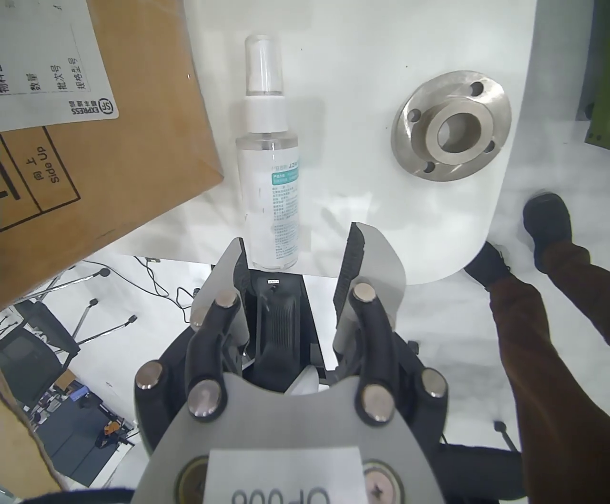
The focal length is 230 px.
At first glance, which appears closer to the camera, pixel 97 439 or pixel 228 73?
pixel 228 73

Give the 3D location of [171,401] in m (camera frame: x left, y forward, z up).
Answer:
(0.035, 0.061, -0.044)

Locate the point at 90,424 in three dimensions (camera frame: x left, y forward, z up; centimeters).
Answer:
(358.0, 360.9, -313.5)

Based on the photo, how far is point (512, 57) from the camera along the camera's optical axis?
0.322 ft

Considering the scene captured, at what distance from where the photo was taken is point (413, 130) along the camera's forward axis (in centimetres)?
12.3

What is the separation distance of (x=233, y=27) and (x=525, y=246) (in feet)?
3.145

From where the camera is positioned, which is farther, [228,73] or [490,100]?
[228,73]

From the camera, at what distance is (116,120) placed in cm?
10.6

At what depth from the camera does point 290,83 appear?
138 mm

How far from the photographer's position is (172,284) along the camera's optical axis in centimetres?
137.9

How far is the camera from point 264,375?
0.712 m

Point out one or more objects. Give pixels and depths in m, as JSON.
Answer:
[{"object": "metal flange", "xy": [452, 126], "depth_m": 0.113}, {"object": "spray bottle", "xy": [271, 182], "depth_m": 0.138}]

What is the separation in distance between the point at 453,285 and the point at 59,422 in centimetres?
578.5

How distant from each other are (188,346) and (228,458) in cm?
3.6

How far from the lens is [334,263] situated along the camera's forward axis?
0.199 metres

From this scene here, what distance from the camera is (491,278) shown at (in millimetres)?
669

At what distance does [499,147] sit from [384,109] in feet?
0.214

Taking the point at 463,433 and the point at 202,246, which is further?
the point at 463,433
